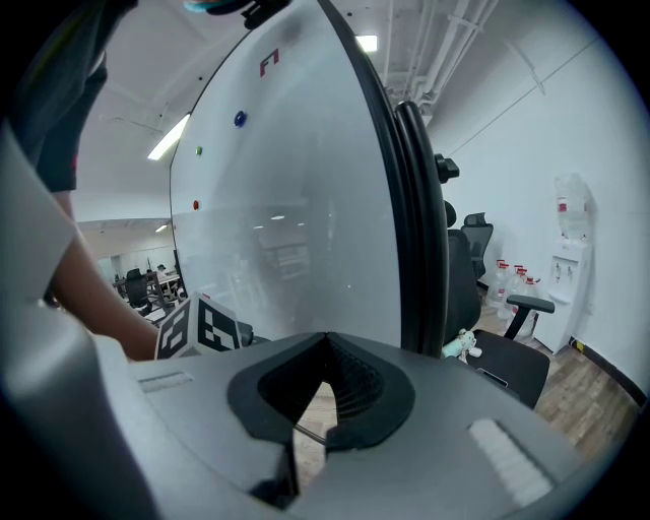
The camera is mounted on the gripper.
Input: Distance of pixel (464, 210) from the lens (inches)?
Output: 67.8 inches or so.
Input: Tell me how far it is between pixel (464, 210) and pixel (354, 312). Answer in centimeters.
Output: Roughly 260.3 centimeters.
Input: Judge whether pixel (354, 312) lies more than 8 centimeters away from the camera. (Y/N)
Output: Y.
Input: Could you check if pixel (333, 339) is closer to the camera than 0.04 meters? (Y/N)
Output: N.
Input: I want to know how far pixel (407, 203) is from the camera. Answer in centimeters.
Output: The depth is 11.4 centimeters.
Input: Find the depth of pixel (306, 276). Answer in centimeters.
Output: I'd say 19.8 centimeters.
